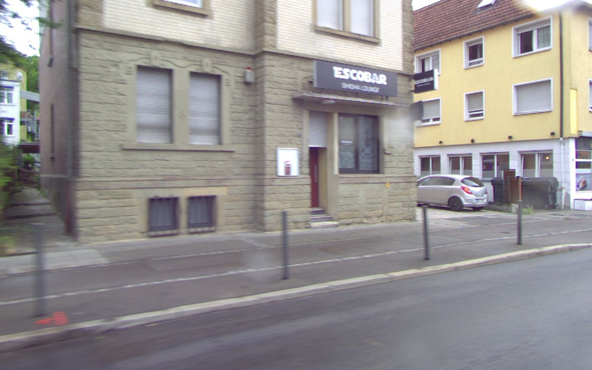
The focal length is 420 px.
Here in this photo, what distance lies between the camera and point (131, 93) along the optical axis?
9401mm

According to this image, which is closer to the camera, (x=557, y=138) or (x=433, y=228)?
(x=433, y=228)

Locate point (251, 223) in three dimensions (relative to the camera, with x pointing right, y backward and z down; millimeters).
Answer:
(-1195, -11197, 960)

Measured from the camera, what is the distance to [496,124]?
22.7 meters

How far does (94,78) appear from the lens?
8.89m

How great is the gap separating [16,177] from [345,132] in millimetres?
17128

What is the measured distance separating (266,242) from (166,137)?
352 centimetres

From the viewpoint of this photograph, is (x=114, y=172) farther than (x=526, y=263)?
Yes

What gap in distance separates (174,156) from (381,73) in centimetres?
651

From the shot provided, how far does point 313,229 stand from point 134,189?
14.9 feet

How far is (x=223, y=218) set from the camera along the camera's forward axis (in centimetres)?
1071

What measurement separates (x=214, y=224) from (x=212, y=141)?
2.00 m

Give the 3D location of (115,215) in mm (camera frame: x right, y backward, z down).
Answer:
(-4011, -9190, 644)

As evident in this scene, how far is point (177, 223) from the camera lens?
1007 centimetres

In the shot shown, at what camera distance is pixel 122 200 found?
9238 millimetres

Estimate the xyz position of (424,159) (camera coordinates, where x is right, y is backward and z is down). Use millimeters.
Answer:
(9011, -30362, -1712)

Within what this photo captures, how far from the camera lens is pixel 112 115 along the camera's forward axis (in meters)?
9.13

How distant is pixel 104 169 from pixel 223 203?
2.99 m

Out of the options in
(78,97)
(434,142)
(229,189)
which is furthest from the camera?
(434,142)

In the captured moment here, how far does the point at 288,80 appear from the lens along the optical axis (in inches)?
442

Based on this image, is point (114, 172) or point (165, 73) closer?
point (114, 172)

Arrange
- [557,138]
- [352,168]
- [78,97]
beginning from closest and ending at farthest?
[78,97] → [352,168] → [557,138]

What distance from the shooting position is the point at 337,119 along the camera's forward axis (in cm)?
1261
